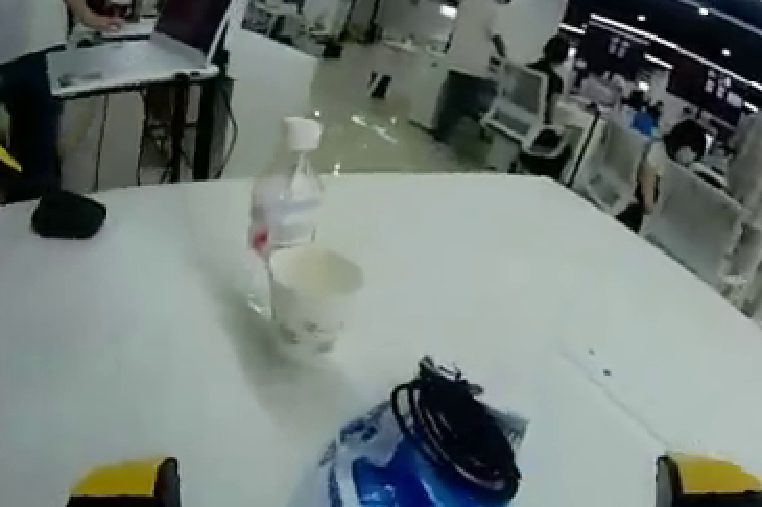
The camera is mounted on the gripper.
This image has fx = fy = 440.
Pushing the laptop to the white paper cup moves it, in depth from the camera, closer
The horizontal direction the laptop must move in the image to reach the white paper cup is right.
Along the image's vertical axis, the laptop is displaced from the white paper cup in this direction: up.
